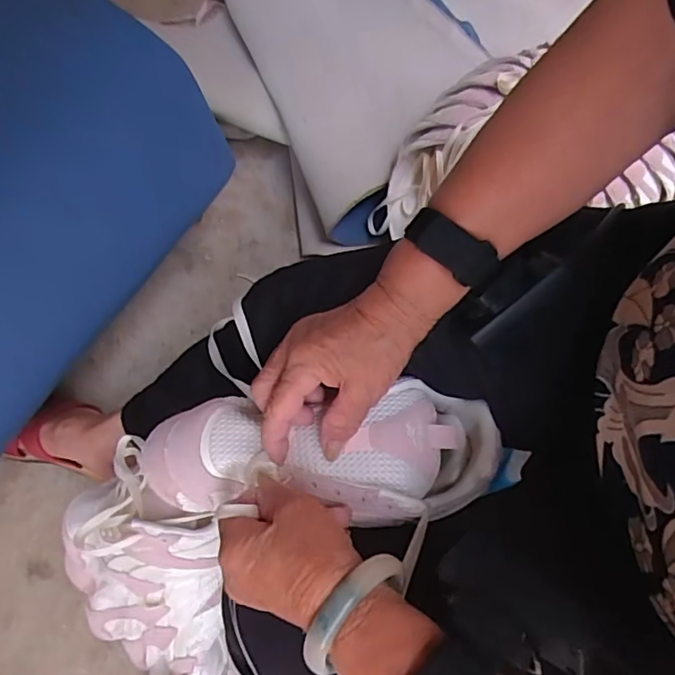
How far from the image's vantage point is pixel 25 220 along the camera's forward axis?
71.4 centimetres

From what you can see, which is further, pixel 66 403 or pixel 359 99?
pixel 359 99

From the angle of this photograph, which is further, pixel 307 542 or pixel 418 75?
pixel 418 75

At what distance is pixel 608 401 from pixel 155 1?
3.836ft

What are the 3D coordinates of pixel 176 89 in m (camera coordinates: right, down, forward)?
(-0.194, -0.299, 0.653)

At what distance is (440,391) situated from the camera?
0.389m

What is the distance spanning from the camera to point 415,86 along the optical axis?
1.060 metres

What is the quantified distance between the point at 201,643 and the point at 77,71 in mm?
647

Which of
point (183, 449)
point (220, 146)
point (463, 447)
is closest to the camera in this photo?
point (183, 449)

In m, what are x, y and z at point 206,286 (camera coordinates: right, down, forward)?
(-0.198, -0.078, 0.820)

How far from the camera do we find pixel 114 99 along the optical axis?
0.664m

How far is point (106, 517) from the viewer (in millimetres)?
494

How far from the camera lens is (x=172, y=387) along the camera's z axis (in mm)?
547

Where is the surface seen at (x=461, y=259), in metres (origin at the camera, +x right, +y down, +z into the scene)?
(0.070, -0.044, 0.306)

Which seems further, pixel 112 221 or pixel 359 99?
pixel 359 99

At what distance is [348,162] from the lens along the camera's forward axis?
121.8 centimetres

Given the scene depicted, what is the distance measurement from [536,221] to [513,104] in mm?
66

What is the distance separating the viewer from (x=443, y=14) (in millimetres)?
994

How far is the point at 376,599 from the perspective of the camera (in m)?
0.259

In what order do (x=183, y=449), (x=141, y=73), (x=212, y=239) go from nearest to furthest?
(x=183, y=449) → (x=141, y=73) → (x=212, y=239)

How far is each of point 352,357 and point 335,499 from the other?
9.7 cm

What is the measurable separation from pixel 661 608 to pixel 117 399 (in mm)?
671

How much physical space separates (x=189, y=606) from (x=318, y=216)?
0.542m
